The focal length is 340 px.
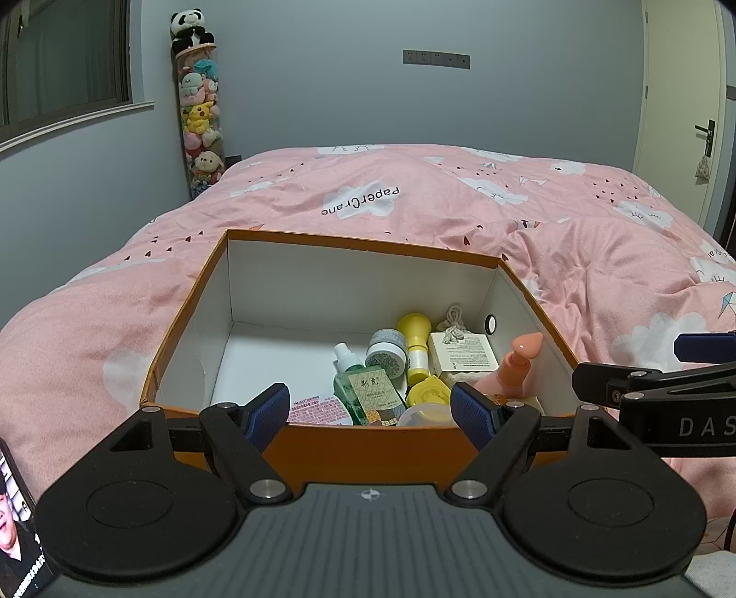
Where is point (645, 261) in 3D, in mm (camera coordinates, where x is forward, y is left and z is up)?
(340, -363, 59)

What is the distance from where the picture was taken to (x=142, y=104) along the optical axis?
132.5 centimetres

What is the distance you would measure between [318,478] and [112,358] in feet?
0.637

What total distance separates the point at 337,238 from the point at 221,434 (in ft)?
0.871

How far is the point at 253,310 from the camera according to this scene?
363mm

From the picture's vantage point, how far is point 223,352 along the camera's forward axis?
32.8 cm

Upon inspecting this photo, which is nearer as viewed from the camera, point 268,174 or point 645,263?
point 645,263

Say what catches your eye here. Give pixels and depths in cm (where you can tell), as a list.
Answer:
- green bottle (366, 385): 29.2 cm
- grey jar (388, 353): 32.0 cm
- yellow bottle (415, 343): 35.5 cm
- cream carton (462, 357): 34.2 cm
- orange pump bottle (518, 368): 26.4 cm
- phone screen (14, 534)

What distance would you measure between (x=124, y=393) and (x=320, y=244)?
0.732 feet

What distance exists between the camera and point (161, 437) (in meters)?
0.072

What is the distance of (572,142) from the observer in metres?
1.870

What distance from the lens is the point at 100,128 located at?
1.063 meters

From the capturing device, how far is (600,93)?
5.355 feet

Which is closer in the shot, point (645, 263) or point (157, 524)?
point (157, 524)

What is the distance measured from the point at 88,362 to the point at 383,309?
0.299m

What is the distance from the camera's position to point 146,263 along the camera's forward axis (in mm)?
347

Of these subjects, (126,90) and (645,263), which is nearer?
(645,263)

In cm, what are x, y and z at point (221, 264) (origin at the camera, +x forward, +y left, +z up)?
(30.1, 13.8, 3.9)
